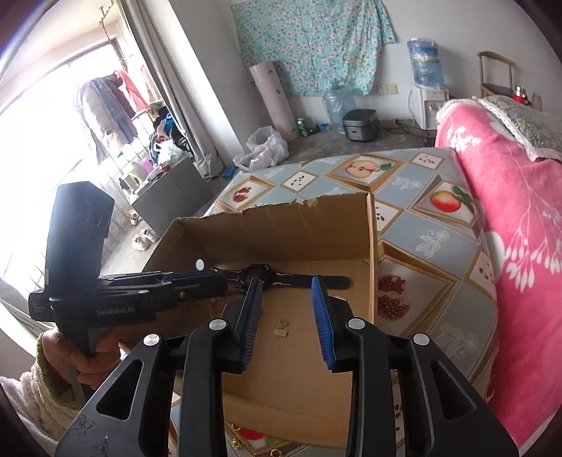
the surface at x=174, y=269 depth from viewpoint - 0.3 meters
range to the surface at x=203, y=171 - 1.8 meters
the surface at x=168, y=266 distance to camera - 0.3 meters
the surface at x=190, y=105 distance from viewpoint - 1.4 meters
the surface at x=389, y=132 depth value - 1.4 meters
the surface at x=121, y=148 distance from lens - 1.4 meters
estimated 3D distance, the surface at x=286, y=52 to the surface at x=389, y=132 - 1.1 meters
